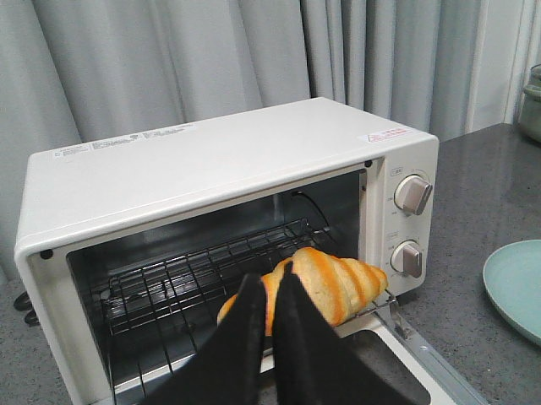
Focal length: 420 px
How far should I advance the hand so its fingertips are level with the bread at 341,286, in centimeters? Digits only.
19.1
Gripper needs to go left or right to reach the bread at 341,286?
right
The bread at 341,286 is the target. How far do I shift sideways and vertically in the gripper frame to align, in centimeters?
6.0 right, 12.4 down
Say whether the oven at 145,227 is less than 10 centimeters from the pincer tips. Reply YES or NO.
NO
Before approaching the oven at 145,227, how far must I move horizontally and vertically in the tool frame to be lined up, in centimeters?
8.7 left, 6.1 down
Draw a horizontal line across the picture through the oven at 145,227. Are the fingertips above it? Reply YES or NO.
NO
